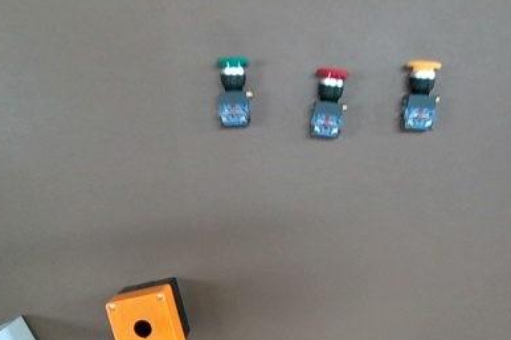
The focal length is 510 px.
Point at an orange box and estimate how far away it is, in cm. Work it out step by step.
Location: (146, 314)
Opposite edges: (113, 330), (184, 312)
Apparent span = sqrt((184 - 113)^2 + (330 - 312)^2) = 73 px
Real span ≈ 8.6 cm
Depth = focal length * real span / apparent span = 510 * 8.6 / 73 = 60.1 cm
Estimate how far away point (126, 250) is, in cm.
65.0
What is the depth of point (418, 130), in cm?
61.8
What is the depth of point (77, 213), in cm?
64.4
